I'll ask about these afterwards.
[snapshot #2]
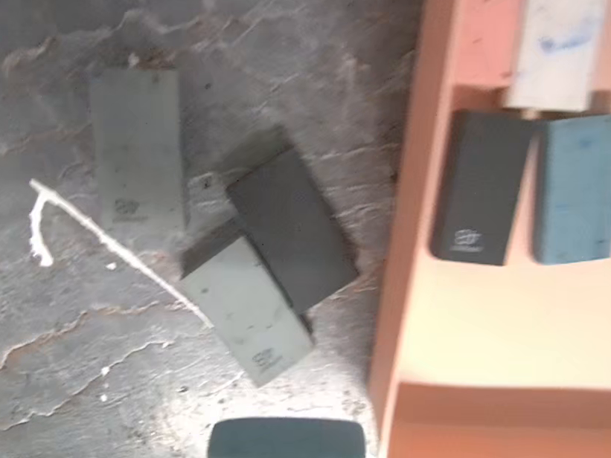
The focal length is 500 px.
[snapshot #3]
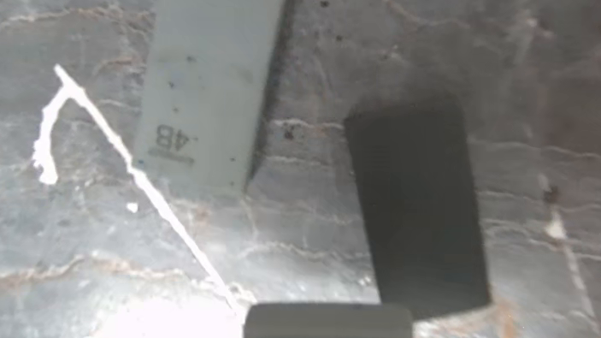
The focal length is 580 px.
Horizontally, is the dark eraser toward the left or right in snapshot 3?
right

